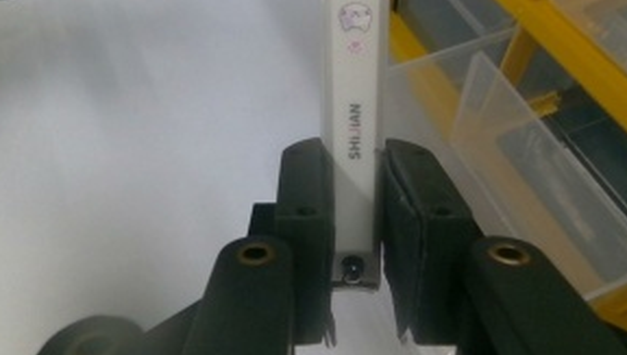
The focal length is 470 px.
Q1. Between the spot at x=462, y=218 and the spot at x=140, y=31, how much farther out is the latter?
a. 6.9 inches
b. 12.0 inches
A1. b

Q2. Which object lies further away from the lens, the spot at x=608, y=33 or the spot at x=466, y=305?
a. the spot at x=608, y=33
b. the spot at x=466, y=305
A2. a

Q3. What's the straight distance from the spot at x=608, y=33 over to the spot at x=451, y=75?
a. 2.7 inches
b. 4.8 inches
A3. a

Q4. Relative to the camera, is the spot at x=451, y=75 farther off than the spot at x=342, y=103?
a. Yes
b. No
A4. a

Q5. Estimate the real-world distance between the spot at x=140, y=31 and the spot at x=462, y=218.
a. 20.9 inches
b. 14.5 inches
A5. b

